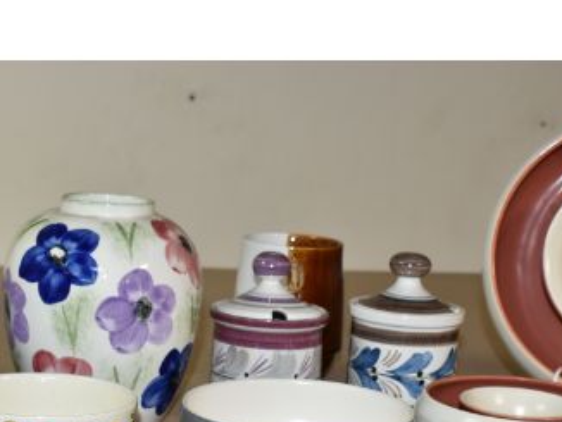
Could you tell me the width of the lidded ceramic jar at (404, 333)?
My estimate is 0.08 m.
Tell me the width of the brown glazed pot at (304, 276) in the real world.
Looks like 0.10 m.
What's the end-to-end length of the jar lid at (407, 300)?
My estimate is 0.09 m.
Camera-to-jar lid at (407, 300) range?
Roughly 1.37 m.
